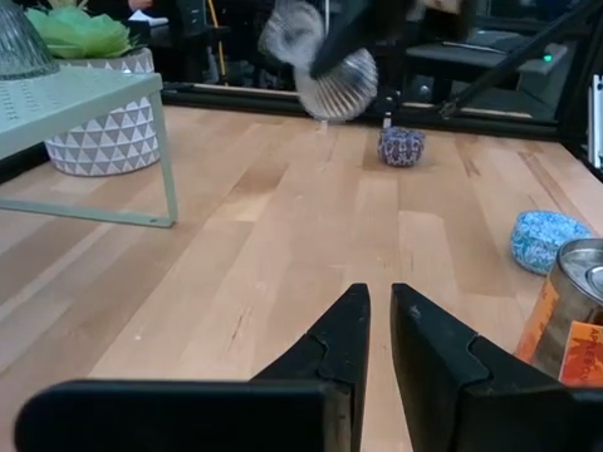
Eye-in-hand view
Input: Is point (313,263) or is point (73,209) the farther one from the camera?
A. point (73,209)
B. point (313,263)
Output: A
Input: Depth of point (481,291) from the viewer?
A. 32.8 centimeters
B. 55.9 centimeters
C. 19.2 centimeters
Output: A
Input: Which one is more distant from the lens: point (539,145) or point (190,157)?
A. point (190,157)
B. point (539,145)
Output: B
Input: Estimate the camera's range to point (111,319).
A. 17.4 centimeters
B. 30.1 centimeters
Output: B
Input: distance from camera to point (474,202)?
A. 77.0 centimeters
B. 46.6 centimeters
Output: B
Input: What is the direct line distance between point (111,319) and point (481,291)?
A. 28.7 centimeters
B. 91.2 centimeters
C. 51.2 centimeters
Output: A
